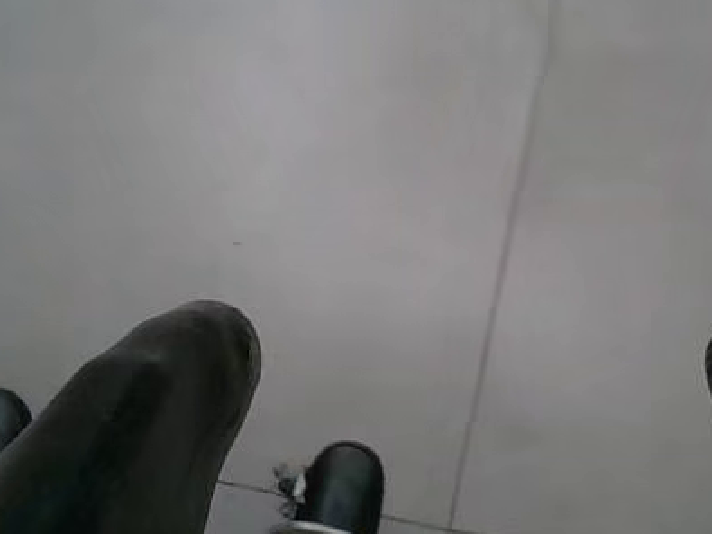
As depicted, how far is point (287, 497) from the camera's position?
2.102ft

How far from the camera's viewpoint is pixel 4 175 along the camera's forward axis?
686mm

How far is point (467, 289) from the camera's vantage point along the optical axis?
25.28 inches

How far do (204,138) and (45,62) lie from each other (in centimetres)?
16.2

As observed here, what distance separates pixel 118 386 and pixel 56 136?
2.206ft

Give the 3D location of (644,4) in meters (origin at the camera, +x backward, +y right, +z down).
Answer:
(-0.655, 0.268, -0.243)

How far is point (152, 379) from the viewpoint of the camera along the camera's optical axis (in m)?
0.075

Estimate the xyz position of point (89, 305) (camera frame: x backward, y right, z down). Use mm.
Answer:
(-674, -236, 35)

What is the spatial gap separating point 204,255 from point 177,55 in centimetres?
18.5

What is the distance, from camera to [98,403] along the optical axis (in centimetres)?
7.1

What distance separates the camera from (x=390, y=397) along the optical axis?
64.2cm

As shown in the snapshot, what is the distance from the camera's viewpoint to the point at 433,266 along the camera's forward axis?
25.46 inches

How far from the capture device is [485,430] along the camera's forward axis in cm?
63.2

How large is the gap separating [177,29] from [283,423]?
0.369 m

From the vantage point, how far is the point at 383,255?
0.652m

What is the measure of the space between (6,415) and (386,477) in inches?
13.04

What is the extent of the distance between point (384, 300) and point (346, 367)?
6.8 cm

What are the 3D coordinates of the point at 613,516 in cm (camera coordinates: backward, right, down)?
(-61.6, 22.5, 21.8)
